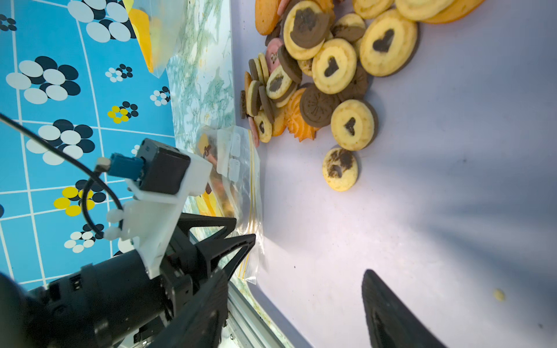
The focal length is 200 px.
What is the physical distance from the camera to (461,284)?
10.1 centimetres

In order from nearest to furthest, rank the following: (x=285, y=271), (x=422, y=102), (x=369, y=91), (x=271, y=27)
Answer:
(x=422, y=102) < (x=369, y=91) < (x=271, y=27) < (x=285, y=271)

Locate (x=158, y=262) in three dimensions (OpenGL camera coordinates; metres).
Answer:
(-0.106, -0.069, -0.156)

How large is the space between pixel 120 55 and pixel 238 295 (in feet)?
2.254

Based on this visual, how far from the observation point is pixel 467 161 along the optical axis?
0.311ft

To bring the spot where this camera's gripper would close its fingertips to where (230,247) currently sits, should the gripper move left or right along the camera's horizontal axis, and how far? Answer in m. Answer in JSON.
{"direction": "left", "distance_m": 0.063}

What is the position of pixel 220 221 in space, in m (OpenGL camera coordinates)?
(-0.086, -0.060, -0.243)

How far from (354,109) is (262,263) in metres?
0.210

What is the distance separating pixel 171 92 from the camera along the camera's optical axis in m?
0.556

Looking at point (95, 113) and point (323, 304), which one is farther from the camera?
point (95, 113)

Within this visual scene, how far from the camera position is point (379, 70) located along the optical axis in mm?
111

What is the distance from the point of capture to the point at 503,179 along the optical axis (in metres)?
0.087

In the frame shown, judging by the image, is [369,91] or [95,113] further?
[95,113]

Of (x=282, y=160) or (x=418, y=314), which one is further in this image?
(x=282, y=160)

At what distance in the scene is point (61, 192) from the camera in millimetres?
509

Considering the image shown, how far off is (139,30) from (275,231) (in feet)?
1.364

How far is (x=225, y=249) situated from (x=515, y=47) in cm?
23.3

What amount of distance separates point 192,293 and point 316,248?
10.8cm

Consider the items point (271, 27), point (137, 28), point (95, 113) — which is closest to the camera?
point (271, 27)

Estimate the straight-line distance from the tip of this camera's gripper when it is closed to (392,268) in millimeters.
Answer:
74

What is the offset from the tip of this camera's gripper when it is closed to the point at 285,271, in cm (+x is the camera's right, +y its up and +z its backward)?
(-0.5, -5.3, -11.9)

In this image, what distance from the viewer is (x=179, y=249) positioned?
16.9 cm

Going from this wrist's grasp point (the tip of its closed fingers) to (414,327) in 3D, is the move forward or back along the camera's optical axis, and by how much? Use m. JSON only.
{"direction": "back", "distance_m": 0.034}

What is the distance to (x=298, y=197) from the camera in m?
0.187

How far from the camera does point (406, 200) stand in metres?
0.117

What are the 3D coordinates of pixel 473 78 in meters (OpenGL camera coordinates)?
(0.086, 0.040, -0.090)

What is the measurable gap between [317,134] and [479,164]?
0.330 feet
